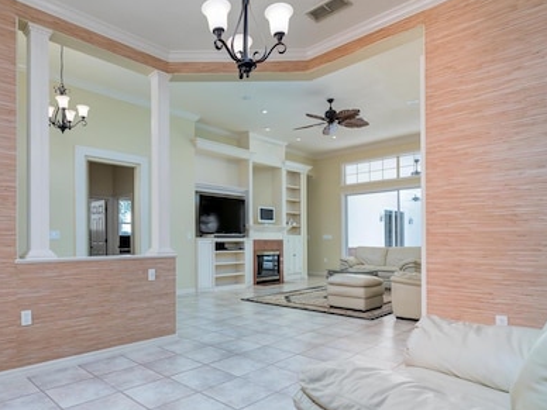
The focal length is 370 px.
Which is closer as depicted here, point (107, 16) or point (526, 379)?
point (526, 379)

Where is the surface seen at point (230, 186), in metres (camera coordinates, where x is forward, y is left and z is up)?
(8.02, 0.99, 0.37)

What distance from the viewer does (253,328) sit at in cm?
415

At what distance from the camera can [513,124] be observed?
3.04m

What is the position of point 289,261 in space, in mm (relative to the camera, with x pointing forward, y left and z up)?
(9413, -364, -1487)

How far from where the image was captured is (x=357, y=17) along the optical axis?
143 inches

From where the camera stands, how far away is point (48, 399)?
7.09ft

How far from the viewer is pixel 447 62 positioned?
3.37 m

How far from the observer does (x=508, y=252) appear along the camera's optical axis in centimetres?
297

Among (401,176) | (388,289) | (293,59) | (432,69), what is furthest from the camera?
(401,176)

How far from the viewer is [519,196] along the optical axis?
2.98m

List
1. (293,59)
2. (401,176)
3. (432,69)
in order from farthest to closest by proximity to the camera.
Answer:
1. (401,176)
2. (293,59)
3. (432,69)

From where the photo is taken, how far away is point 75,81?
510 cm

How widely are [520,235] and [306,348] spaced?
6.42ft

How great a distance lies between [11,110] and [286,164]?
22.9 feet

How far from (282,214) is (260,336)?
5.29 meters

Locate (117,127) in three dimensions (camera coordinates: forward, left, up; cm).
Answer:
(562, 246, 119)

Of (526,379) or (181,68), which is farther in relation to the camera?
(181,68)

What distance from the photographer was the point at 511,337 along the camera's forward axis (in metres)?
1.72

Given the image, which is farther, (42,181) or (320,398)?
(42,181)

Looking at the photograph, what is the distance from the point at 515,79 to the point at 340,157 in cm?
740

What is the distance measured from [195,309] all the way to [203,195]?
8.78 ft

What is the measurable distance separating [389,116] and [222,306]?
15.8 feet
